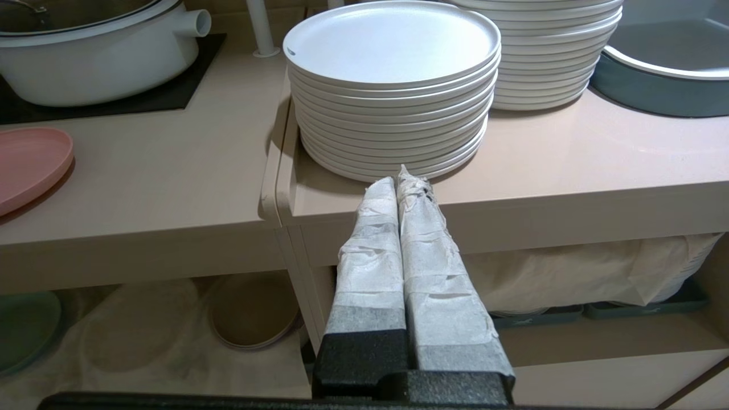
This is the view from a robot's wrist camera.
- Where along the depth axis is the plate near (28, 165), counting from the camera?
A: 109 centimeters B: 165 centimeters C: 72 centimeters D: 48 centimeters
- D
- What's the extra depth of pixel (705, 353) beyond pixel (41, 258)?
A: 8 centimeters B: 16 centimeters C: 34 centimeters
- C
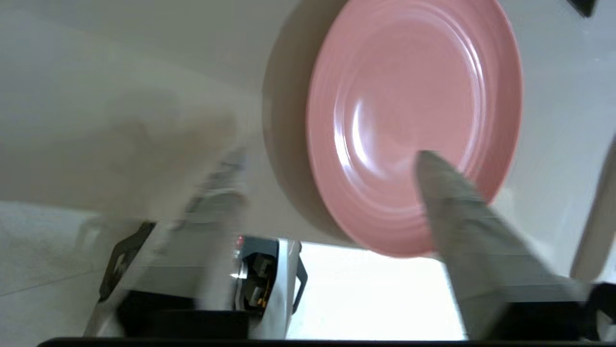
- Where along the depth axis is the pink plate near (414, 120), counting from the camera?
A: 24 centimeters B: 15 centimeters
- A
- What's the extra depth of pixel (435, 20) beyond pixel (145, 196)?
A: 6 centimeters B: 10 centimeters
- A
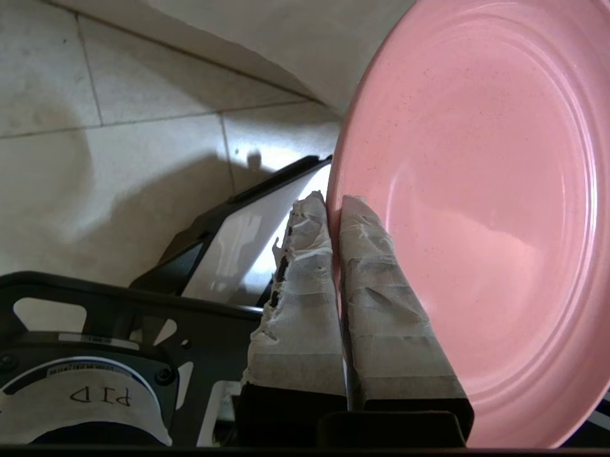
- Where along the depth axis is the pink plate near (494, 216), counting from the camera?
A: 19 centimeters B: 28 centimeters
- A
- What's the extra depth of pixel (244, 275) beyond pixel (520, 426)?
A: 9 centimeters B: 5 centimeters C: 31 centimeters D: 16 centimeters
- C
